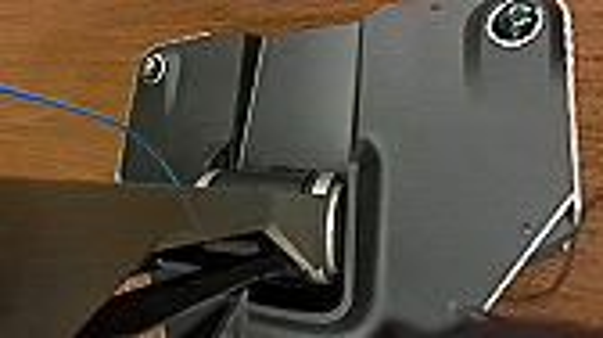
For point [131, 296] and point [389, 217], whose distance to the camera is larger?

Point [389, 217]

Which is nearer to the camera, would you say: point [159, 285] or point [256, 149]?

Point [159, 285]

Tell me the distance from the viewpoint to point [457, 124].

38.3 centimetres

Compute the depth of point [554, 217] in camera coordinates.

33.4 centimetres

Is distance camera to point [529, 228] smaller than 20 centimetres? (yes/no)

No

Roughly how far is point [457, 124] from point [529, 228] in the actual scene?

13.6 centimetres

